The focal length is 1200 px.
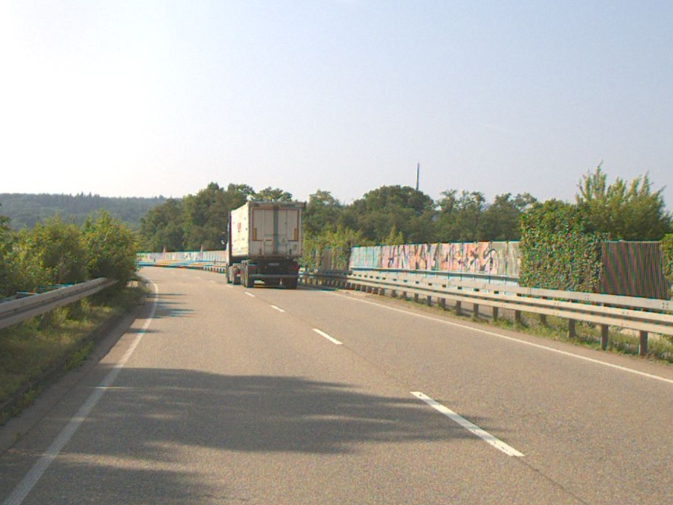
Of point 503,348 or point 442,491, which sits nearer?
point 442,491

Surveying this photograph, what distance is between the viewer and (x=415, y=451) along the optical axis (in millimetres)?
9788

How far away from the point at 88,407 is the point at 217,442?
8.51ft

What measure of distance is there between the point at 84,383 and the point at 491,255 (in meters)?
29.2

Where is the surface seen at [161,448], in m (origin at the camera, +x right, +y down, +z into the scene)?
(-1.41, 1.50, 9.60)

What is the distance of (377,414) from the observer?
1205cm

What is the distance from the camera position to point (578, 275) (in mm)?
33419

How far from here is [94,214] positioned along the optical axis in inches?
1261

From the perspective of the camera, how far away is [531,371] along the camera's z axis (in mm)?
17115

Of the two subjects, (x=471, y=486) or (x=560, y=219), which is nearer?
(x=471, y=486)

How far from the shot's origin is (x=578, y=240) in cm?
3321

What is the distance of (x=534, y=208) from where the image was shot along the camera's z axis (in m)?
38.3

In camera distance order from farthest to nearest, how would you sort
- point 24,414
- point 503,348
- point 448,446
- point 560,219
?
point 560,219, point 503,348, point 24,414, point 448,446

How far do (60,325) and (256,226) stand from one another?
3321 centimetres

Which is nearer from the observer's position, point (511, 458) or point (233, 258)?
point (511, 458)

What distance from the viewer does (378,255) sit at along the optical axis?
6294cm

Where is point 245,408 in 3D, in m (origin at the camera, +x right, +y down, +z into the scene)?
(-0.94, 1.53, 12.37)

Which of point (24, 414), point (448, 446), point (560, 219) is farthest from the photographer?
point (560, 219)

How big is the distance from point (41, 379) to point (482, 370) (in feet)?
21.8

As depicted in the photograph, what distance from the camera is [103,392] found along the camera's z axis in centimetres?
1347

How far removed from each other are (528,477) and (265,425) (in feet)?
10.2

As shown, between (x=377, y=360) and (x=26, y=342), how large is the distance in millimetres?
5294

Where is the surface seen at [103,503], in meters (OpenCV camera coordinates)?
(-1.47, 1.50, 7.49)
